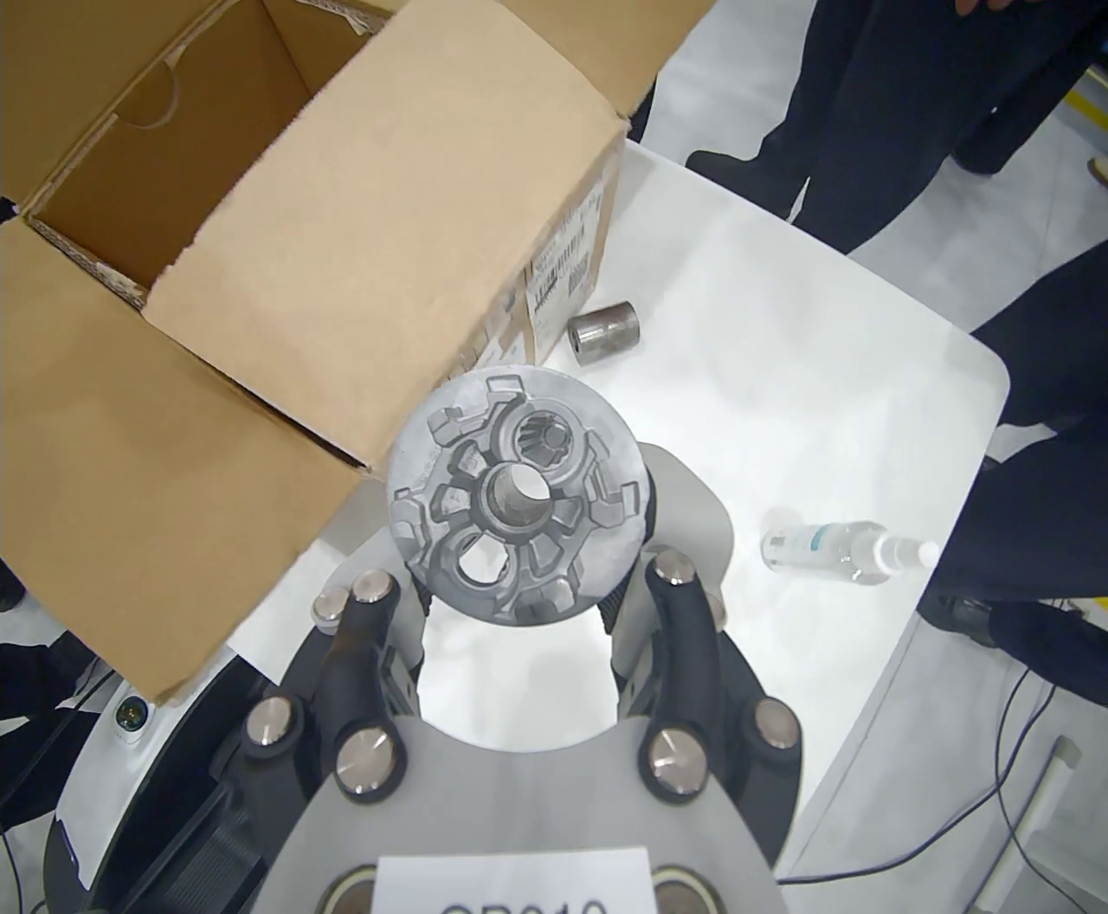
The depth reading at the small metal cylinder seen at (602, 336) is 33.4 centimeters.
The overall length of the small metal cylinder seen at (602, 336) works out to 5.9 centimeters.
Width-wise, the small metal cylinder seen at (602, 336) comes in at 3.8 centimeters.
